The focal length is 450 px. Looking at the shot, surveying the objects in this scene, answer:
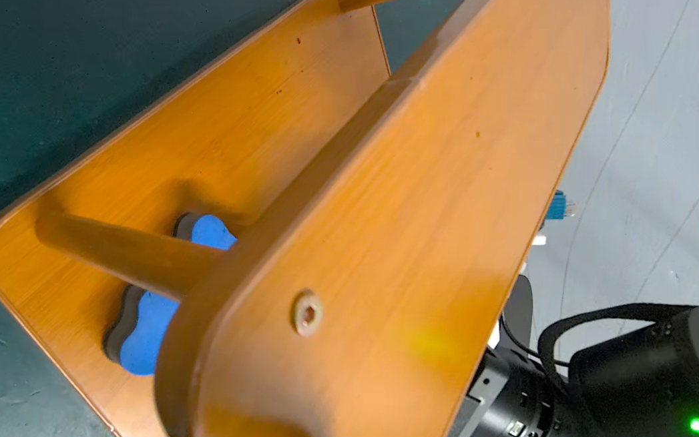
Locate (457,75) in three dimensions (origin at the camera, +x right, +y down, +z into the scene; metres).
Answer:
(0.027, -0.037, 0.133)

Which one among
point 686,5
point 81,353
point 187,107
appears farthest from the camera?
point 686,5

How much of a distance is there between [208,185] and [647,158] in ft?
1.913

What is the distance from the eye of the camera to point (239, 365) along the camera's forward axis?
2.83 inches

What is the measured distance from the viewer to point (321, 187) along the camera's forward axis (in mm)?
88

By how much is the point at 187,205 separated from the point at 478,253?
0.137 meters

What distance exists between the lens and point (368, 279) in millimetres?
101

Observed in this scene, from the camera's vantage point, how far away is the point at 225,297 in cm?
7.1

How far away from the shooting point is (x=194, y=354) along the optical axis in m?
0.066

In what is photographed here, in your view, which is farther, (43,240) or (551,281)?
(551,281)

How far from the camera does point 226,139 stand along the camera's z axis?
23.5cm

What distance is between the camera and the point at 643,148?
632 mm

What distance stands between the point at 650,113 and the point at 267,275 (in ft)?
2.188

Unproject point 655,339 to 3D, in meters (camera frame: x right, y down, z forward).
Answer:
(0.138, 0.054, 0.247)

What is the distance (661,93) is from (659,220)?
13.9 centimetres

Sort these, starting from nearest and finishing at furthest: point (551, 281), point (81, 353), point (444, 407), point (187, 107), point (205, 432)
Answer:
point (205, 432), point (444, 407), point (81, 353), point (187, 107), point (551, 281)

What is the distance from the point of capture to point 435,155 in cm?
12.4

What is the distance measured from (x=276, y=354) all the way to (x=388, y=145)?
0.165ft

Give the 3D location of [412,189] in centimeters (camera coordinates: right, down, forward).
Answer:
(1.4, -0.6, 11.5)

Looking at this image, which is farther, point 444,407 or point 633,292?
point 633,292

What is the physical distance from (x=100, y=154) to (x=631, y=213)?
2.105 ft

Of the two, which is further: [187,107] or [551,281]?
[551,281]

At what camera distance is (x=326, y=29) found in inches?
11.79
